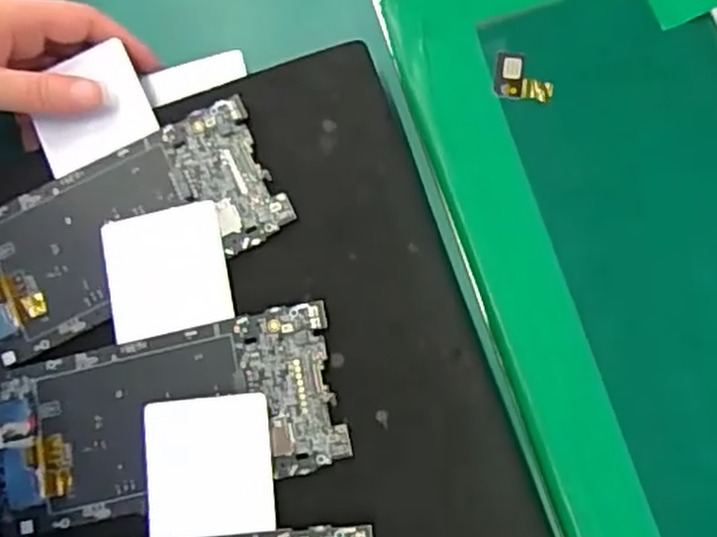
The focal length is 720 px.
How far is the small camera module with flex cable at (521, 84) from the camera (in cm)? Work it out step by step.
Edge pixels: (494, 85), (553, 85)
True size: about 3.0 cm
Apparent size = 553 - 494 = 59 px
Distance from the camera = focal length * true size / apparent size = 720 * 3.0 / 59 = 36.6 cm
